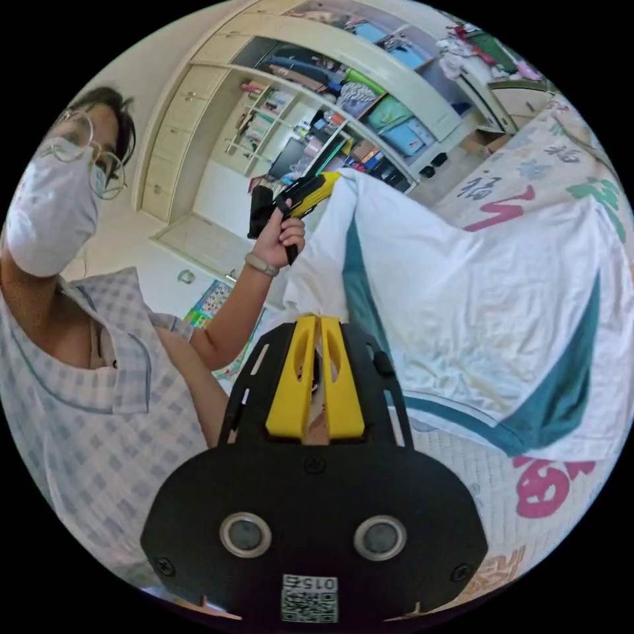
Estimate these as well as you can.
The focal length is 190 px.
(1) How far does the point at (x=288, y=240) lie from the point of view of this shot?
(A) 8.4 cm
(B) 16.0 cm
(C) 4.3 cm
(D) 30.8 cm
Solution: D
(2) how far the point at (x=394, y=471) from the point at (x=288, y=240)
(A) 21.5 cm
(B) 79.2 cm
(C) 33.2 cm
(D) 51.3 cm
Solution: C
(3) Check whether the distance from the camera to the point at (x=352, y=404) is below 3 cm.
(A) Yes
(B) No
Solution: B
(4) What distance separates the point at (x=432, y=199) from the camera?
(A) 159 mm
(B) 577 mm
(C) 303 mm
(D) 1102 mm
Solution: D
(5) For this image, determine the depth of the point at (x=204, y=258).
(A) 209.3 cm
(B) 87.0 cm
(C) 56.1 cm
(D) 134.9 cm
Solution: A
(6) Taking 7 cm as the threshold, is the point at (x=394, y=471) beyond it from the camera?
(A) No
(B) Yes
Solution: A
